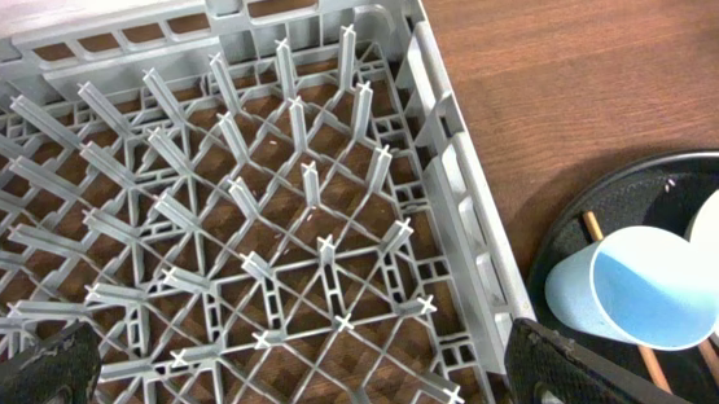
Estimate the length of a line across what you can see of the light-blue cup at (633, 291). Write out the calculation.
True size ≈ 7.7 cm
Opposite edges: (623, 341), (647, 227)
Apparent size = √((647 - 623)² + (341 - 227)²) = 116 px
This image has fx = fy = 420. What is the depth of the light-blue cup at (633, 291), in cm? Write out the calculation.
Depth = focal length · true size / apparent size = 420 · 7.7 / 116 = 27.9 cm
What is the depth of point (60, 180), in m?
0.361
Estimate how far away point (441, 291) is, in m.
0.342
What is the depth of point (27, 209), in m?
0.387
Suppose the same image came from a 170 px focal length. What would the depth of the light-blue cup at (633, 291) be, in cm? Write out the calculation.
Depth = focal length · true size / apparent size = 170 · 7.7 / 116 = 11.3 cm
